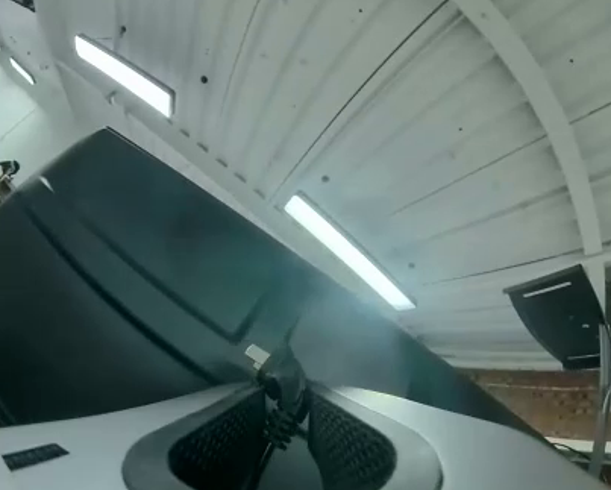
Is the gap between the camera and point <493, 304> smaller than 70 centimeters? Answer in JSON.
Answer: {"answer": false}
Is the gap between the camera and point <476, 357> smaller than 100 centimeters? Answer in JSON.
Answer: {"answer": false}
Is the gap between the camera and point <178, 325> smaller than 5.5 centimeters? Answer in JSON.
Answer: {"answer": false}
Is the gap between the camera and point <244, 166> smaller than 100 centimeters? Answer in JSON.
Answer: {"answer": false}
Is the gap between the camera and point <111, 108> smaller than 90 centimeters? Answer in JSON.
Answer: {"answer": false}
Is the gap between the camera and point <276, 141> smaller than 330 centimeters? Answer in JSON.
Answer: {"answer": true}
